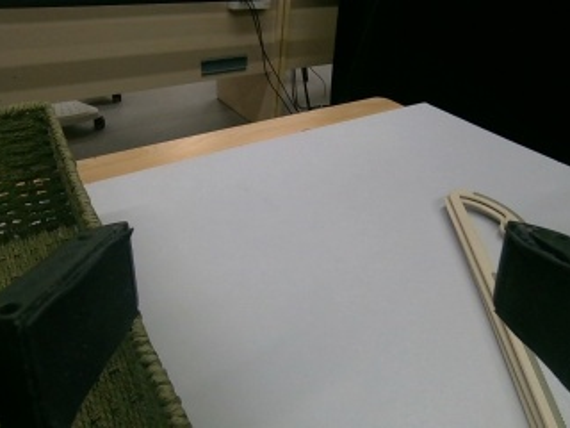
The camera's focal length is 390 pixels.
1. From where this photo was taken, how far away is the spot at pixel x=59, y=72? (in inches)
49.0 in.
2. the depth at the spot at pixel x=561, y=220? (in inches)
17.7 in.
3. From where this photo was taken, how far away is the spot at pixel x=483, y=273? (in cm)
35.6 cm.
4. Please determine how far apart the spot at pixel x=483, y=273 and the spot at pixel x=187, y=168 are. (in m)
0.338 m.
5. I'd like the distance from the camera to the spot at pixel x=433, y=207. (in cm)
44.7 cm.
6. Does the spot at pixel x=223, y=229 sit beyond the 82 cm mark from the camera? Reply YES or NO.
NO.
